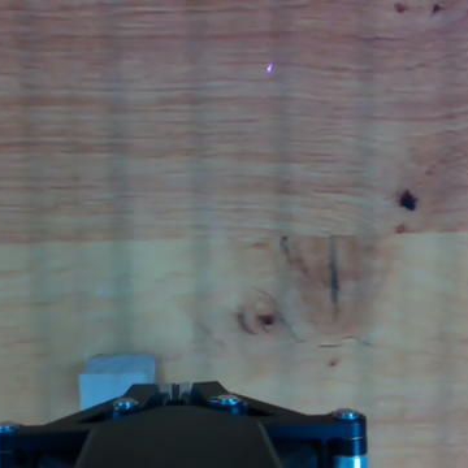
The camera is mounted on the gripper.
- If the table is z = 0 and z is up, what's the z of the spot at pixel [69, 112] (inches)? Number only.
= 0
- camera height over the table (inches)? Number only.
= 11
